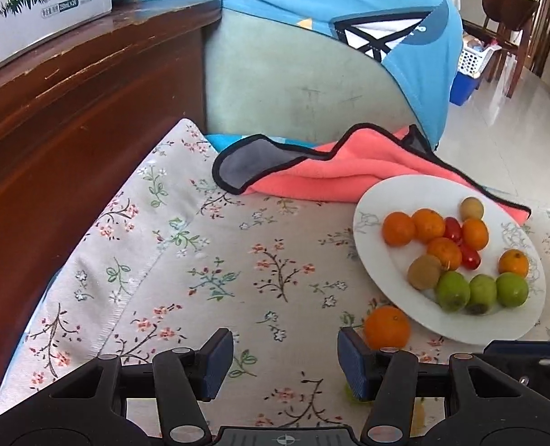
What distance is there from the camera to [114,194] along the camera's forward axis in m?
0.279

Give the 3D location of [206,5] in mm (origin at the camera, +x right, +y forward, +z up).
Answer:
(-78, 319, 247)

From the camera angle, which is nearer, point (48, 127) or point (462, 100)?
point (48, 127)

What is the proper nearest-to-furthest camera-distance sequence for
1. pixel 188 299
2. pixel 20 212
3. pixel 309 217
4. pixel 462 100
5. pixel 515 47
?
pixel 20 212, pixel 188 299, pixel 309 217, pixel 462 100, pixel 515 47

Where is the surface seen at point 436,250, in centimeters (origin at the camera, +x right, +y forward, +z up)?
(13.3, 25.6, -2.1)

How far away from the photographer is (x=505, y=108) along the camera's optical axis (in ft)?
5.659

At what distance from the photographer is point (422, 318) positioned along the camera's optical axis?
0.224 metres

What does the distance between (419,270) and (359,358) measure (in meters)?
0.167

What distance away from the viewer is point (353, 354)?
106mm

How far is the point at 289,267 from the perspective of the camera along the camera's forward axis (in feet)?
0.888

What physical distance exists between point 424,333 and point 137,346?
0.209 meters

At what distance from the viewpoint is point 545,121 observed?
1768 mm

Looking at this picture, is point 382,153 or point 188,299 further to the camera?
point 382,153

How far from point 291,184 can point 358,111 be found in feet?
0.494

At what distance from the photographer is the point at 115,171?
0.275 m

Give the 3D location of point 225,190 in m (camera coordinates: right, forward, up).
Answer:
(-0.052, 0.350, 0.035)

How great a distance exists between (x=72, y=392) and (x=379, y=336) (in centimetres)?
18.7

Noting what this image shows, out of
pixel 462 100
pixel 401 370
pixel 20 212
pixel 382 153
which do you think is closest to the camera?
pixel 401 370

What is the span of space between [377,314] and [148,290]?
17.2cm

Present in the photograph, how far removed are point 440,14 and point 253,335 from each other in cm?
37.7

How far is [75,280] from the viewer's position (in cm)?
21.1

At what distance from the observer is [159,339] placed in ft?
0.709

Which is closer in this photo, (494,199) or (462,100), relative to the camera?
(494,199)
